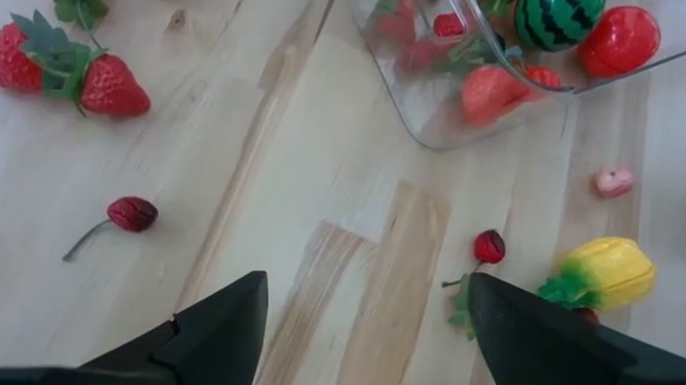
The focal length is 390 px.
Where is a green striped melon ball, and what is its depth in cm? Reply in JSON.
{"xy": [554, 22], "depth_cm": 27.4}
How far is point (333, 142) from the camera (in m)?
0.259
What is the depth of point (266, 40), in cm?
26.1
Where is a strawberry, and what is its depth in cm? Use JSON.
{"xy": [11, 71], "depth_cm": 19.3}
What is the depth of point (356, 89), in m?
0.272
